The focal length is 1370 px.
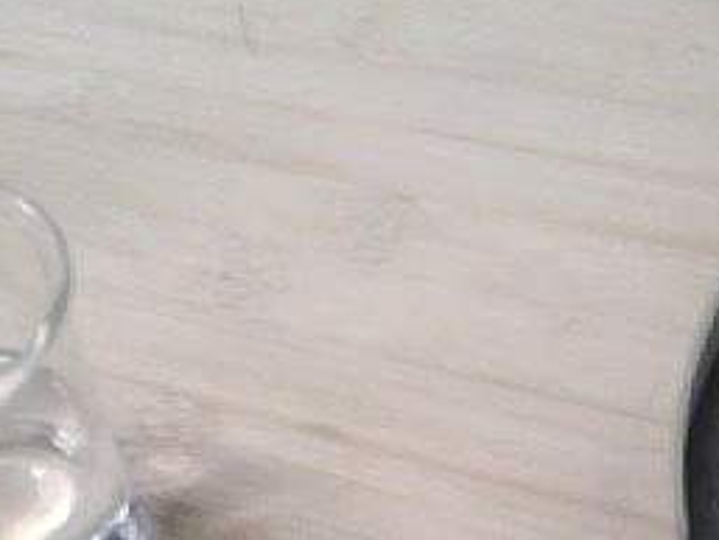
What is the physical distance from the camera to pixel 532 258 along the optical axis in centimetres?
24.2

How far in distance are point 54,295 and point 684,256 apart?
0.390 feet

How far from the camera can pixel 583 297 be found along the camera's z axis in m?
0.23

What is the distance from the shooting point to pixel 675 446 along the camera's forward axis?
0.682 ft

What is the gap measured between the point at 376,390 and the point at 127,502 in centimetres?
5.0

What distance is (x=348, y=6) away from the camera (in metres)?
0.31

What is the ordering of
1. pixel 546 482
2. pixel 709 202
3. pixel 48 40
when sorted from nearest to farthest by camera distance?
pixel 546 482
pixel 709 202
pixel 48 40

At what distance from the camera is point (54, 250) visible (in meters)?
0.17

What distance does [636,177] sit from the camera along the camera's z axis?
10.06 inches

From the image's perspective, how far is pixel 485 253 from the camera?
0.24 metres

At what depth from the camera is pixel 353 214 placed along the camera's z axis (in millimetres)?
256

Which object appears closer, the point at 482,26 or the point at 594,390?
the point at 594,390

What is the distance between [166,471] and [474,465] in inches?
1.90

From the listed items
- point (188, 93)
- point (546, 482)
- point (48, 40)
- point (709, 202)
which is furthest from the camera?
point (48, 40)

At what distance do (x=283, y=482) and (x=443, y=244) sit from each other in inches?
2.33

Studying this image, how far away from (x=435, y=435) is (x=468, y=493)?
0.01m

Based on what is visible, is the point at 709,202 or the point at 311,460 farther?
the point at 709,202

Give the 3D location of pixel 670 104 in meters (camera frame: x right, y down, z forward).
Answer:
(0.062, -0.033, 0.271)

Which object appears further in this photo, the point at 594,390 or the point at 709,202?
the point at 709,202

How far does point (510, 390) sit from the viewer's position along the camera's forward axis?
0.22 m

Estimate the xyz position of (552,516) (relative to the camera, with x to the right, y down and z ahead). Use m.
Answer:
(0.029, 0.036, 0.201)

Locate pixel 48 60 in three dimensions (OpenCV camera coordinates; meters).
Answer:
(-0.068, -0.046, 0.306)
